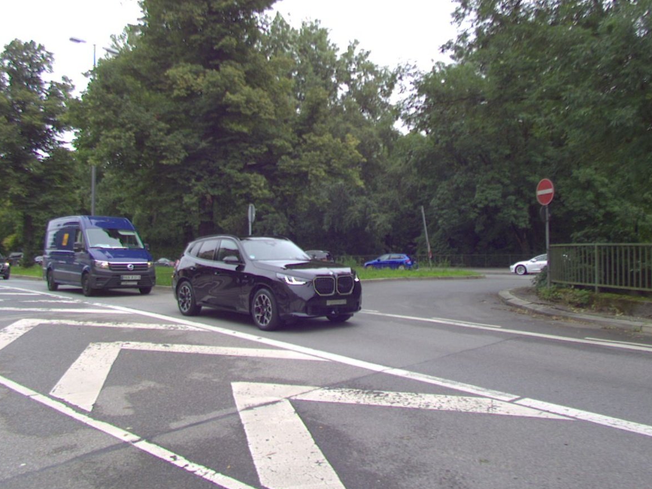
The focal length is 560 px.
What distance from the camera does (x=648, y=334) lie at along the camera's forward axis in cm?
914

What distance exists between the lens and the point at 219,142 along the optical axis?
23.9 m

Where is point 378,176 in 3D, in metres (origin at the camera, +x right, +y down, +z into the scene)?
(5.22, -6.51, 55.08)

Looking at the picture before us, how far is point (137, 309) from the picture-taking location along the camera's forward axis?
13.7 meters

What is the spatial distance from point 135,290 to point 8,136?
24.9 meters

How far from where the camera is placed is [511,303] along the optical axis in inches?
512

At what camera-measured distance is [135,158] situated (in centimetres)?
2101

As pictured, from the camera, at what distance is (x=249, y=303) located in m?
9.80

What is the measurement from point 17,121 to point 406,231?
161ft

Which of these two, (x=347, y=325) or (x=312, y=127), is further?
(x=312, y=127)

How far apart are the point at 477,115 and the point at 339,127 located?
3700 centimetres

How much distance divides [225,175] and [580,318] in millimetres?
16450

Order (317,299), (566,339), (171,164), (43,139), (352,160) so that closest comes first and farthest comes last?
(566,339) < (317,299) < (171,164) < (352,160) < (43,139)

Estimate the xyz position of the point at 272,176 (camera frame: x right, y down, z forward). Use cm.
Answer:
(-223, -277, 2327)

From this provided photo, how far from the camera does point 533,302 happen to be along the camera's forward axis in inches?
498

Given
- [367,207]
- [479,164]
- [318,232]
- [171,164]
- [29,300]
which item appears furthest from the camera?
[318,232]

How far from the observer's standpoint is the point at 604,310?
423 inches

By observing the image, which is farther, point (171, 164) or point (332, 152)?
point (332, 152)

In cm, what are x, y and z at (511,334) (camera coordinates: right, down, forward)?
(303, 143, 919)

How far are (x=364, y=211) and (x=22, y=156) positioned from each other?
90.0 ft

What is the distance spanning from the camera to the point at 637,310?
1006cm

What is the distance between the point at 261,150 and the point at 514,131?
2408cm

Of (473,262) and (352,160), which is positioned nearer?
(352,160)
